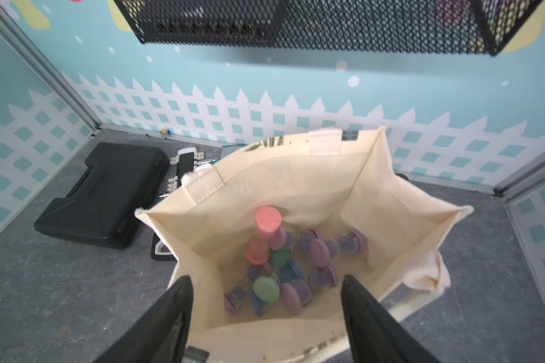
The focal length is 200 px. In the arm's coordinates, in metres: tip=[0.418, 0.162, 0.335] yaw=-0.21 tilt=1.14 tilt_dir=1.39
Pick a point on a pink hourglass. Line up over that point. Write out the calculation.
Pink hourglass: pixel (263, 235)
Going straight down, the gripper lands at: (280, 335)
Gap right in the image ~ -0.021 m
Gap up in the image ~ 0.115 m
Image right, in the arm's axes = (cos(yaw), sin(yaw)) = (cos(-0.21), sin(-0.21)) = (0.978, -0.208)
Image up, in the arm's axes = (-sin(yaw), cos(yaw)) = (0.208, 0.978)
Move = gap right * image right + gap up * image up = -0.021 * (0.978, -0.208) + 0.115 * (0.208, 0.978) = (0.003, 0.117) m
New position = tip + move = (0.418, 0.162) + (0.003, 0.117) = (0.421, 0.279) m
Length of the move = sqrt(0.003**2 + 0.117**2) = 0.117 m
Lined up before moving (within 0.02 m)? 0.117 >= 0.02, so no
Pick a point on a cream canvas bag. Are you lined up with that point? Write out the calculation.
Cream canvas bag: pixel (391, 220)
Going straight down, the gripper lands at: (280, 335)
Gap right in the image ~ 0.142 m
Gap up in the image ~ 0.099 m
Image right, in the arm's axes = (cos(yaw), sin(yaw)) = (cos(-0.21), sin(-0.21)) = (0.978, -0.208)
Image up, in the arm's axes = (-sin(yaw), cos(yaw)) = (0.208, 0.978)
Move = gap right * image right + gap up * image up = 0.142 * (0.978, -0.208) + 0.099 * (0.208, 0.978) = (0.159, 0.067) m
New position = tip + move = (0.418, 0.162) + (0.159, 0.067) = (0.577, 0.229) m
Length of the move = sqrt(0.159**2 + 0.067**2) = 0.173 m
Lined up (within 0.02 m)? 0.173 >= 0.02, so no
